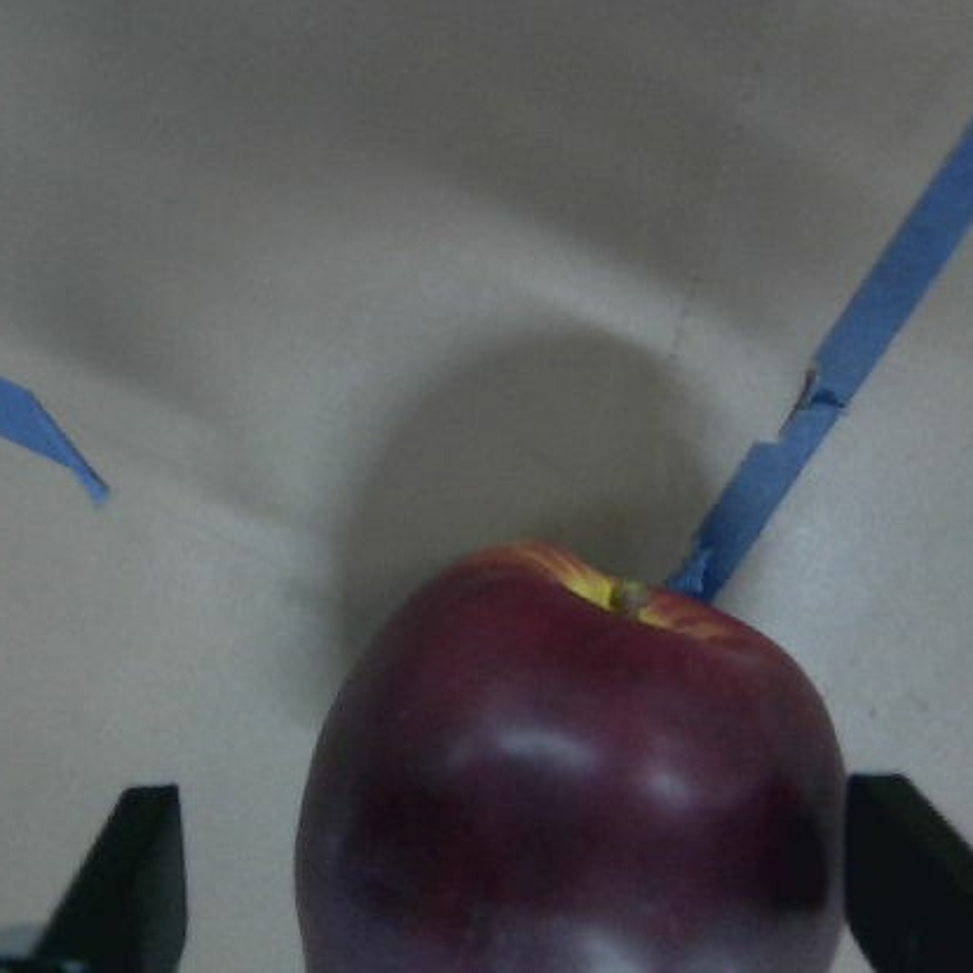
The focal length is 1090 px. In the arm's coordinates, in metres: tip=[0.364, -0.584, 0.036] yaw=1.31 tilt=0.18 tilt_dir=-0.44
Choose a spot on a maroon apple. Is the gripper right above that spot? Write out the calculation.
Maroon apple: at (575, 774)
Going straight down, the gripper lands at: (507, 802)
Gap right in the image ≈ 0.009 m
Gap up in the image ≈ 0.018 m
Image right, in the arm's axes = (cos(yaw), sin(yaw)) = (cos(1.31), sin(1.31)) = (0.258, 0.966)
Image up, in the arm's axes = (-sin(yaw), cos(yaw)) = (-0.966, 0.258)
Move = gap right × image right + gap up × image up = 0.009 × (0.258, 0.966) + 0.018 × (-0.966, 0.258) = (-0.015, 0.013) m
Goal = tip + move = (0.364, -0.584) + (-0.015, 0.013) = (0.349, -0.571) m
Distance to move = √((-0.015)² + 0.013²) = 0.01985 m
Lined up (within 0.02 m)? 0.01985 < 0.02, so yes
